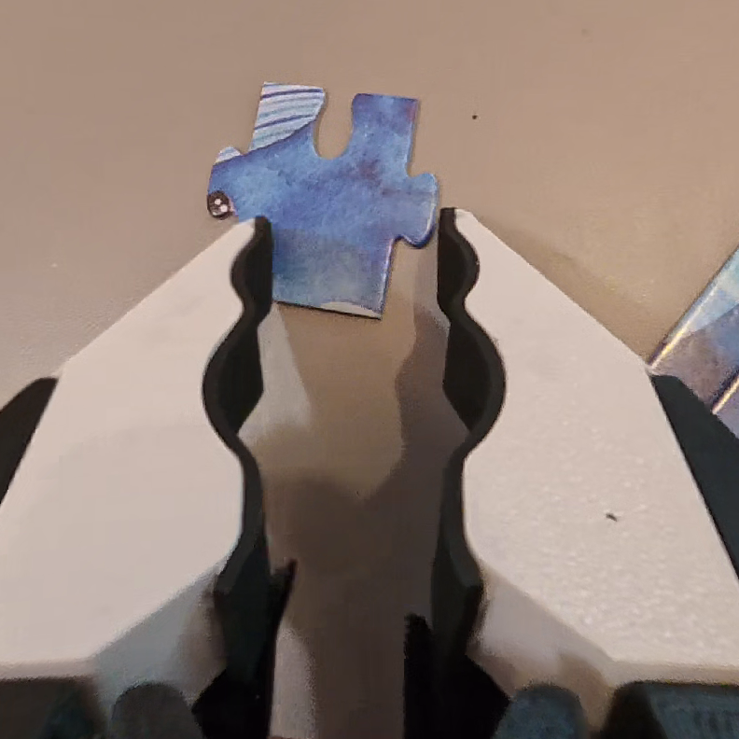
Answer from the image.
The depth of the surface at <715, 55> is 14.8 cm.
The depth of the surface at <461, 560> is 7.3 cm.
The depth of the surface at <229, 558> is 7.3 cm.
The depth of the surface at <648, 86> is 14.9 cm.
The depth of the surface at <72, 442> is 8.5 cm.
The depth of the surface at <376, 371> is 15.2 cm.
